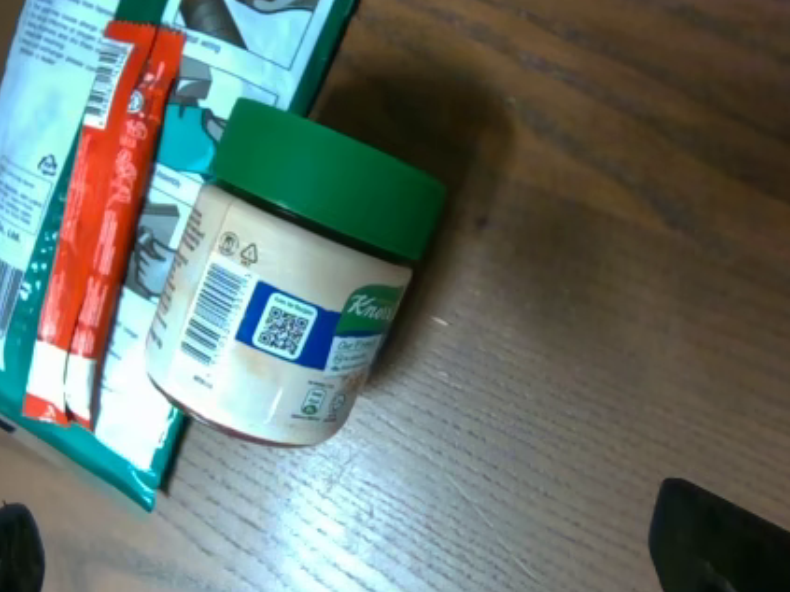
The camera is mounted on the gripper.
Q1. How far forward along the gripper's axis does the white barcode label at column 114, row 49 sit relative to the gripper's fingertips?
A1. 0.167 m more.

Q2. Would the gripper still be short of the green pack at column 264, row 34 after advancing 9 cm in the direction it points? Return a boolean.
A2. True

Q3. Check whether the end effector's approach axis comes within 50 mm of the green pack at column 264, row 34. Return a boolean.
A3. False

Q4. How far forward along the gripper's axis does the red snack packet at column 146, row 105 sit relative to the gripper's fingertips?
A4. Roughly 0.155 m.

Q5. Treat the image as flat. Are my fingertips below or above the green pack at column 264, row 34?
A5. In the image, the fingertips are below the green pack at column 264, row 34.

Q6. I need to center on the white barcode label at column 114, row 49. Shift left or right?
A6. It's left for the white barcode label at column 114, row 49.

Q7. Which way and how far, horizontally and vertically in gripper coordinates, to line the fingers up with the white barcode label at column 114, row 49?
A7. Shift 0.079 m left and 0.071 m up.

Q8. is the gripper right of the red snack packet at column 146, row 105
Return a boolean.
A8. True

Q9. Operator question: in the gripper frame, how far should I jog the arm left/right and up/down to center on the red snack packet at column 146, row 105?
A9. You'd move 0.066 m left and 0.053 m up.

